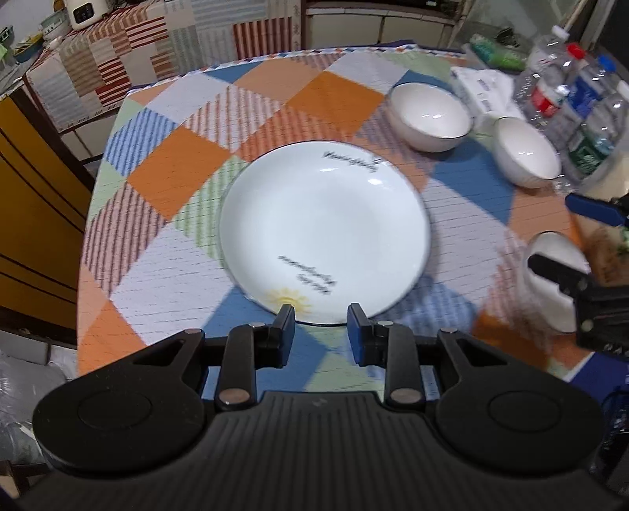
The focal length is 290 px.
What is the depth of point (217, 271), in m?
0.303
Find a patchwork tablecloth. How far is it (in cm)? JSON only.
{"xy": [338, 92], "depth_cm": 43.6}
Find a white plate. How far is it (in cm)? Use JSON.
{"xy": [324, 232], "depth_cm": 29.8}
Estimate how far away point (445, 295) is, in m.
0.294
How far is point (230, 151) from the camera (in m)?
0.377
